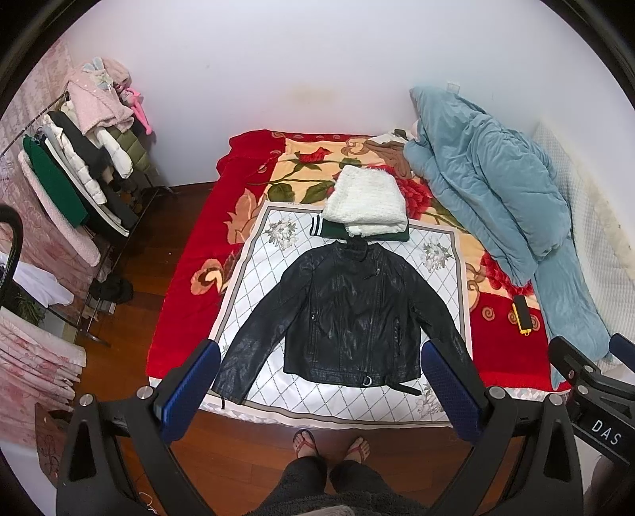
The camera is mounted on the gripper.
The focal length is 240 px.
Tell me if the white diamond-patterned cloth at [258, 270] is nearer to the camera than 400 mm.
no
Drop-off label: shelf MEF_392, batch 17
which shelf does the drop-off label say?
The label says shelf MEF_392.
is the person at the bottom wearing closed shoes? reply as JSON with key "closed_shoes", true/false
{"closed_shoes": false}
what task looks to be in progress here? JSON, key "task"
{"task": "folding clothes on a bed"}
Under 380 mm from the camera, the black leather jacket at [349, 314]?
no
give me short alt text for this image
Black jacket laid out on a bed
camera to the white knit at [365, 203] distance pls
Judging by eye, the white knit at [365, 203] is 851 mm from the camera.
Is the surface at [154, 245] or the crumpled blue quilt at [496, 191] the nearer one?
Out of the surface at [154, 245] and the crumpled blue quilt at [496, 191], closest to the camera is the crumpled blue quilt at [496, 191].
